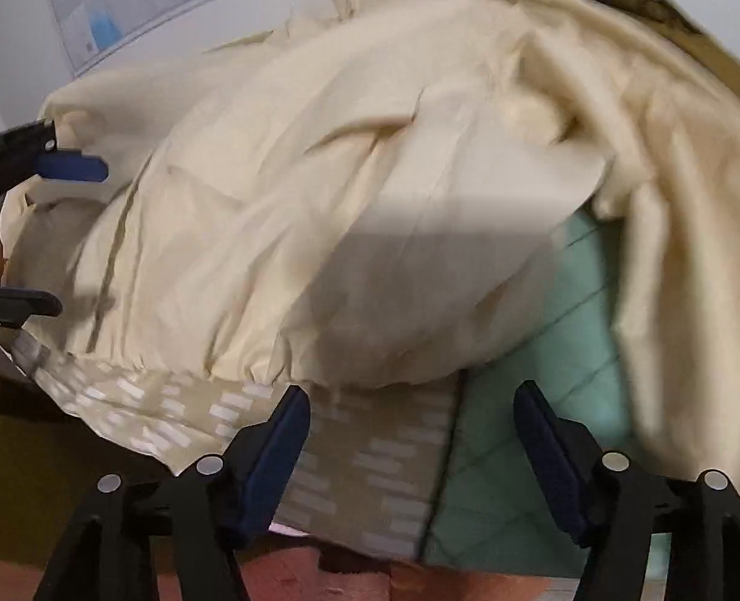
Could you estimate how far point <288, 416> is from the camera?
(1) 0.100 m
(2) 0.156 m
1
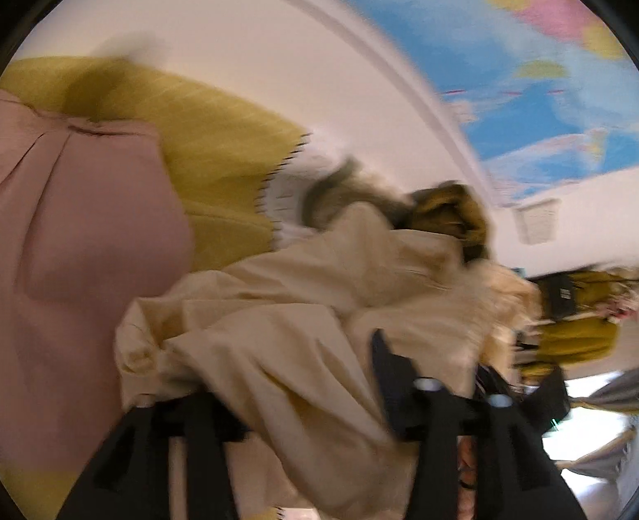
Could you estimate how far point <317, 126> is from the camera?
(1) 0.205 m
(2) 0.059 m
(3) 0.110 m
1
